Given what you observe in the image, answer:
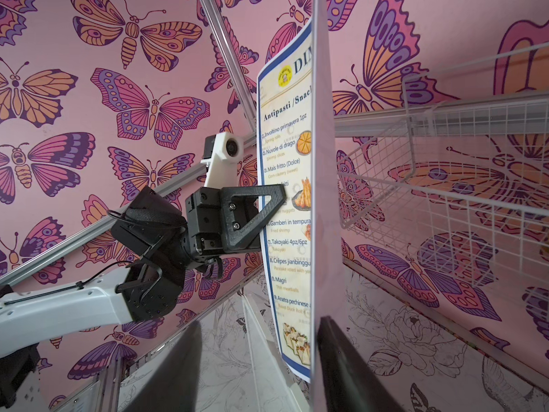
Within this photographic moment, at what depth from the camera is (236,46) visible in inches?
25.48

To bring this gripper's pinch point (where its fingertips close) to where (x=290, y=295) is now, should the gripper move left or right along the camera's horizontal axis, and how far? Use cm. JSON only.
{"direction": "right", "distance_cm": 2.0}

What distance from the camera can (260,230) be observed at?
24.8cm

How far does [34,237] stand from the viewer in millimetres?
566

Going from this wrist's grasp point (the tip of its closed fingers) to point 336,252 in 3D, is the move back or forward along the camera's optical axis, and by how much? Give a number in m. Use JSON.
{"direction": "forward", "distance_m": 0.028}

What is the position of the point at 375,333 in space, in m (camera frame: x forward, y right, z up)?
(0.520, 0.217, -0.258)

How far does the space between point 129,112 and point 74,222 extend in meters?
0.318

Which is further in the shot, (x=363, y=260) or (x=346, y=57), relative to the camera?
(x=363, y=260)

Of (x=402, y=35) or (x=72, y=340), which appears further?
(x=72, y=340)

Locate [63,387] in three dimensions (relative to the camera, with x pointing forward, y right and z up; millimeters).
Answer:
(675, -645, -516)

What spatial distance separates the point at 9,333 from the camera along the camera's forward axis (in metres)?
0.264

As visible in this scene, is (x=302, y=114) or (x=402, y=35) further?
(x=402, y=35)

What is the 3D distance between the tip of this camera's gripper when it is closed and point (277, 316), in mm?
162

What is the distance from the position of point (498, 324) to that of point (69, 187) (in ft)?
3.162

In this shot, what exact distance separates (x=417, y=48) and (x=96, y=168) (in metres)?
0.735

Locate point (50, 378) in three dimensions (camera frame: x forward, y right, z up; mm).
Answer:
(652, -665, -476)

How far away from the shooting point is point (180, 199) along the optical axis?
71.5 cm

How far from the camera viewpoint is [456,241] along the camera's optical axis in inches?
16.05

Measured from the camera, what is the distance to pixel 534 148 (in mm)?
271

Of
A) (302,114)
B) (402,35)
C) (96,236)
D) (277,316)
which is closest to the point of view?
(302,114)

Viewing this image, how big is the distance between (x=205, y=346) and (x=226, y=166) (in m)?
0.572

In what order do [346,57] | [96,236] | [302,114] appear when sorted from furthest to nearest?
[96,236] > [346,57] > [302,114]

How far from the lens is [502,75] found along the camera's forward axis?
0.260 m

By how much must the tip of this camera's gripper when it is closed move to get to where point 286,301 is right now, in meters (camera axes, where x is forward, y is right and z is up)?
(0.137, 0.016, -0.039)

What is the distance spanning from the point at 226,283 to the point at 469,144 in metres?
0.782

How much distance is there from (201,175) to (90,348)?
0.603 metres

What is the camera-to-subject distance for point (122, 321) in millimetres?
289
